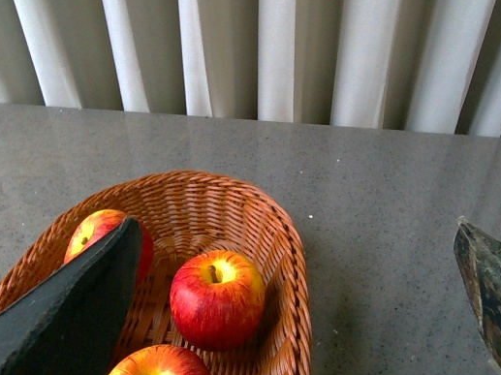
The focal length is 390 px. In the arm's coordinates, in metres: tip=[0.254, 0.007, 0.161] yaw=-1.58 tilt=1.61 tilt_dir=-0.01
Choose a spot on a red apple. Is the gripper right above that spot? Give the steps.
Red apple: at (217, 293)
Where the gripper would land: below the picture
Gap right in the picture ≈ -0.033 m
Gap up in the picture ≈ 0.116 m
Picture right, in the arm's axes = (cos(yaw), sin(yaw)) = (cos(-1.58), sin(-1.58)) = (-0.009, -1.000)
Picture up, in the arm's axes = (-sin(yaw), cos(yaw)) = (1.000, -0.009)
Move = gap right · picture right + gap up · picture up = -0.033 · (-0.009, -1.000) + 0.116 · (1.000, -0.009) = (0.116, 0.032) m
Target = tip + move = (0.254, 0.007) + (0.116, 0.032) = (0.370, 0.039) m
Distance to move = √(0.116² + 0.032²) = 0.120 m
Lined up (within 0.02 m)? 0.120 ≥ 0.02, so no
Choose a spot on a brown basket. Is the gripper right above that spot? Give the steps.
Brown basket: at (194, 212)
Where the gripper would land: below the picture
Gap right in the picture ≈ -0.074 m
Gap up in the picture ≈ 0.268 m
Picture right, in the arm's axes = (cos(yaw), sin(yaw)) = (cos(-1.58), sin(-1.58)) = (-0.009, -1.000)
Picture up, in the arm's axes = (-sin(yaw), cos(yaw)) = (1.000, -0.009)
Move = gap right · picture right + gap up · picture up = -0.074 · (-0.009, -1.000) + 0.268 · (1.000, -0.009) = (0.269, 0.072) m
Target = tip + move = (0.254, 0.007) + (0.269, 0.072) = (0.523, 0.079) m
Distance to move = √(0.269² + 0.072²) = 0.278 m
Lined up (within 0.02 m)? 0.278 ≥ 0.02, so no
